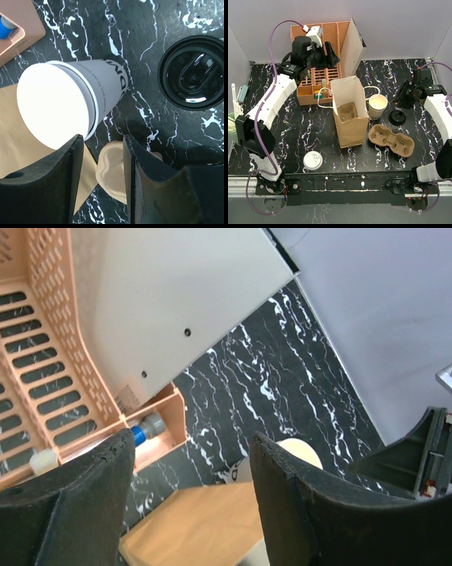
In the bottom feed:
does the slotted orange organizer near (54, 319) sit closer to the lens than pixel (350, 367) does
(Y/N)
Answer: Y
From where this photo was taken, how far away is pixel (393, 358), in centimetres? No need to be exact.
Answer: 69 cm
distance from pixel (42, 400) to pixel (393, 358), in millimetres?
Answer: 681 mm
